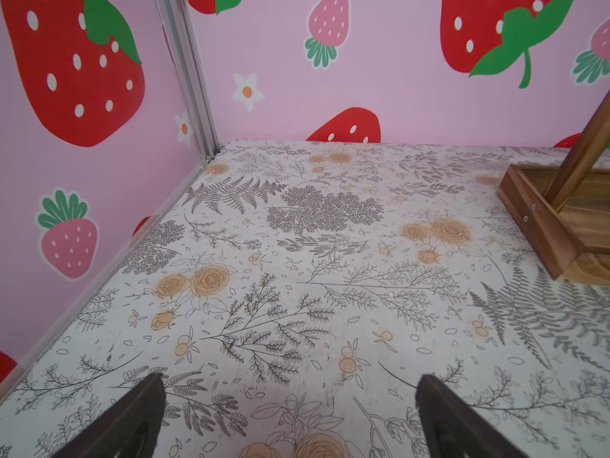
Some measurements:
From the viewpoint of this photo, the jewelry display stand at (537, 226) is 27 centimetres away.
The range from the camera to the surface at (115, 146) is 33 centimetres.
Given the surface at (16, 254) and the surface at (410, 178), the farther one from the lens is the surface at (410, 178).
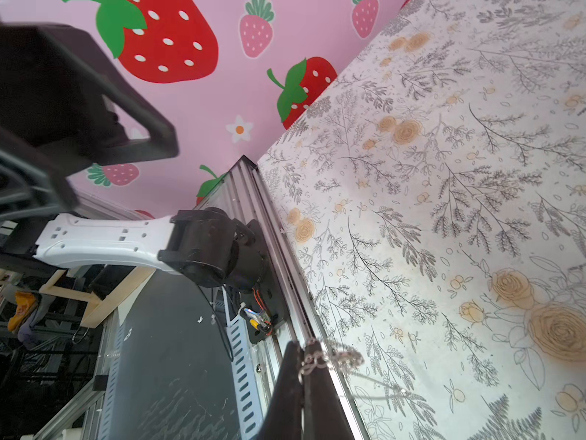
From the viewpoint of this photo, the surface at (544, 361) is 18 centimetres away.
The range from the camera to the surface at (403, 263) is 28 centimetres.
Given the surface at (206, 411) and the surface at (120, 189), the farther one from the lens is the surface at (120, 189).
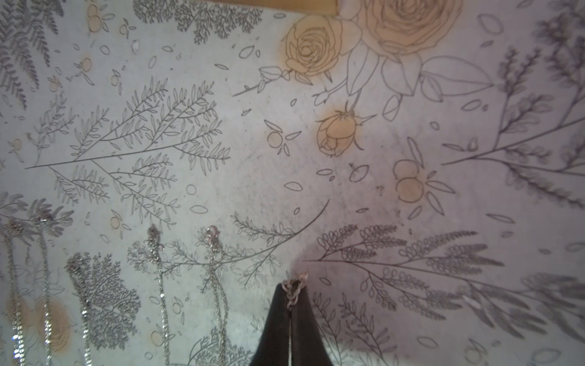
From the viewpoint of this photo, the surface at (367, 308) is 9 centimetres away.
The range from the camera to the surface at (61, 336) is 15 centimetres.
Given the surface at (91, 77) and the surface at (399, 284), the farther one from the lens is the surface at (91, 77).
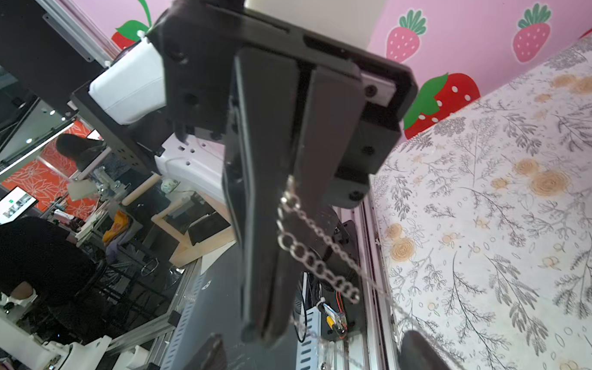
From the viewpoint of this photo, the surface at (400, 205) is 50 centimetres away.
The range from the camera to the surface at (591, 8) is 49 centimetres.
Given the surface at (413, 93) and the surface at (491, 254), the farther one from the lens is the surface at (491, 254).
